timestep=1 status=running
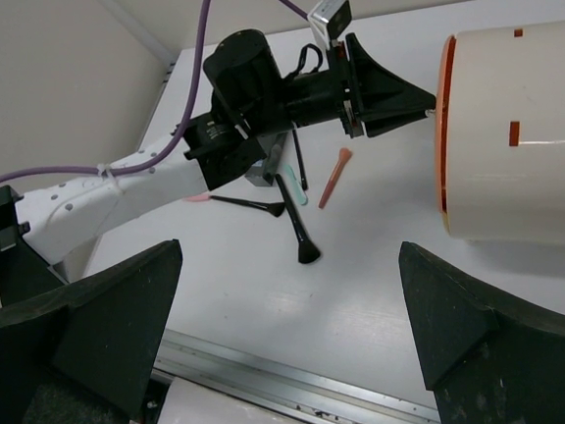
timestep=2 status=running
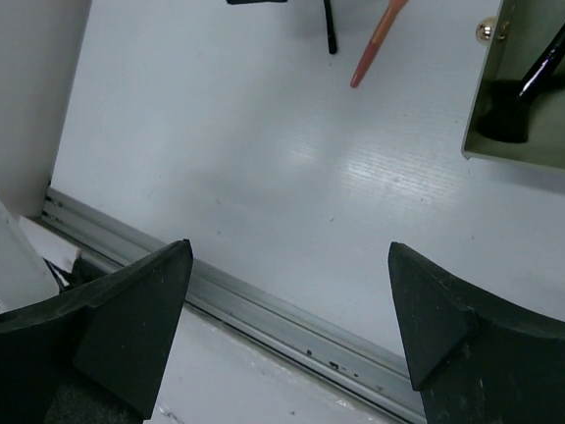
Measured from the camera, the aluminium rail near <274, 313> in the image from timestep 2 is 46.6 cm away.
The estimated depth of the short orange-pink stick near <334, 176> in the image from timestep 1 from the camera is 66.7 cm.
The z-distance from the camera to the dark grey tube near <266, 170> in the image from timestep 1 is 70.9 cm.
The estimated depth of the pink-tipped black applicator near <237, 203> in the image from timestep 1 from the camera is 74.9 cm.
